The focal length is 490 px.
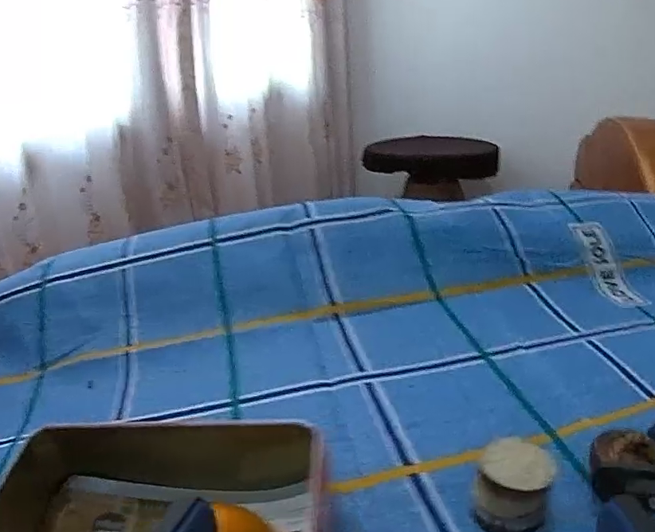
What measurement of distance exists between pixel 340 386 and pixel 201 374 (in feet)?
0.311

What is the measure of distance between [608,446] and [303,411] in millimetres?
161

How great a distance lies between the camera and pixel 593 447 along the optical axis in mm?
184

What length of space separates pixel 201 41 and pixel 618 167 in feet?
4.484

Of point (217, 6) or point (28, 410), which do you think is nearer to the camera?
point (28, 410)

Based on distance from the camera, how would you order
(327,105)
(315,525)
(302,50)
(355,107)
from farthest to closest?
(355,107)
(327,105)
(302,50)
(315,525)

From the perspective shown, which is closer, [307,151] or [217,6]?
[217,6]

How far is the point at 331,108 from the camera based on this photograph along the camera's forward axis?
7.715 ft

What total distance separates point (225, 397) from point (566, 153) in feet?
7.934

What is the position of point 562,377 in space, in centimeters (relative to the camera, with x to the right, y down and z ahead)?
(14.0, 6.3, 26.1)

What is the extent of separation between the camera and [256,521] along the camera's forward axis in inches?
6.50

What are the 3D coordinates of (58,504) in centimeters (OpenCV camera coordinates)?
(-14.4, 11.1, 20.1)

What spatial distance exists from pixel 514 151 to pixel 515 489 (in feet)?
8.002

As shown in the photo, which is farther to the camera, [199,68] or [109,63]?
[199,68]

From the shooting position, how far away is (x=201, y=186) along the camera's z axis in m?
1.512

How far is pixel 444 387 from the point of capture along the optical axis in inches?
10.46

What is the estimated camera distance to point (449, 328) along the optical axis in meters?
0.323

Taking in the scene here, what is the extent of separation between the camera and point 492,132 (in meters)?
2.352

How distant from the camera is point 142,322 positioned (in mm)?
352

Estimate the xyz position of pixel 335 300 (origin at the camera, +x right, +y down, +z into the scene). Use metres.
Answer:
(0.006, 0.025, 0.356)

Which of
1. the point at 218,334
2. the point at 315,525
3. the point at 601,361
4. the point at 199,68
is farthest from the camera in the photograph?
the point at 199,68

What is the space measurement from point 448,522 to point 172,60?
1452 mm

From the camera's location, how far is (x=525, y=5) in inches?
80.74
